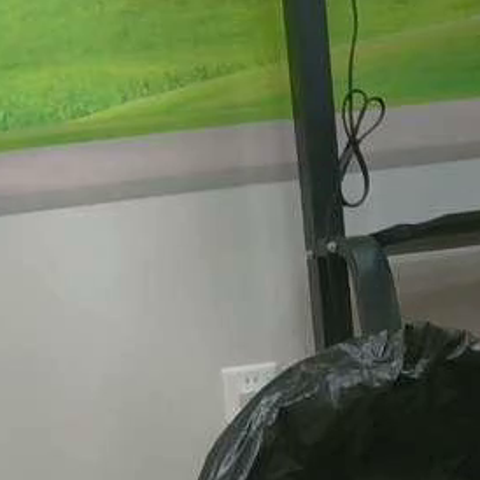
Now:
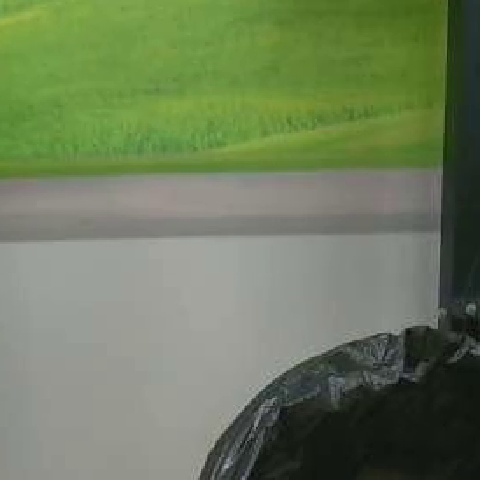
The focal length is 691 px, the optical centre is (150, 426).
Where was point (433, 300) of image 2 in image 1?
[300, 244]
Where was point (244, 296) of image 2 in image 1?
[125, 260]
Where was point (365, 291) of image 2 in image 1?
[239, 243]
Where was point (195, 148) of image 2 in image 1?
[58, 119]
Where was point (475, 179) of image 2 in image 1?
[323, 125]
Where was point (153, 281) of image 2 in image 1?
[35, 255]
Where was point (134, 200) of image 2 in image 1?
[5, 177]
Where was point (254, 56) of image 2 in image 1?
[104, 24]
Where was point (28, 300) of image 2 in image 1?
out of view
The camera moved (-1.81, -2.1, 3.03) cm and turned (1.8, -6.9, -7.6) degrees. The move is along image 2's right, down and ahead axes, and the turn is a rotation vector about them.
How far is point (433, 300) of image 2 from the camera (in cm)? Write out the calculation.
Match in image 1: (300, 244)
Lens distortion: small
Without the rotation = (300, 244) rotated by (-1.8, 6.9, 7.6) degrees = (411, 288)
Parallax in x = 411 - 433 = -22 px
Pixels from centre = 411 - 150 = 261 px
Depth = (focal length × move right - pixels from centre × move ahead) / parallax = (691 × (-1.81) - 261 × 3.03) / (-22) = (-1250.71 - 790.83) / (-22) = -2041.54 / (-22) = 92.8 cm
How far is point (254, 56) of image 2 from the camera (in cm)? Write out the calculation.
Match in image 1: (104, 24)
Lens distortion: too large to triangulate
Estimated depth ≈ 91.3 cm
